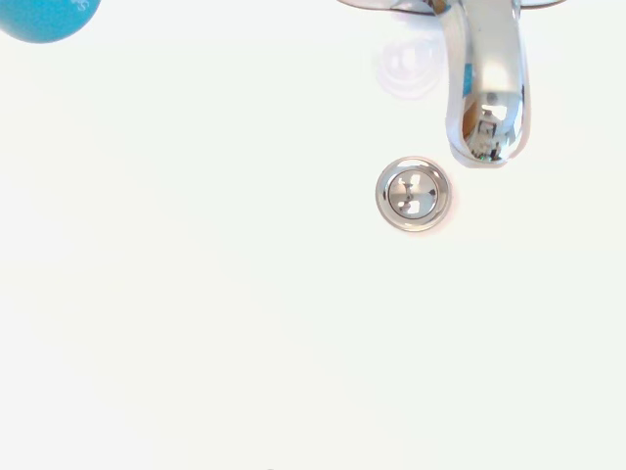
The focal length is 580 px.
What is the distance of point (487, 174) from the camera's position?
1.493 feet

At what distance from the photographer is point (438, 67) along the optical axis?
47.0 centimetres

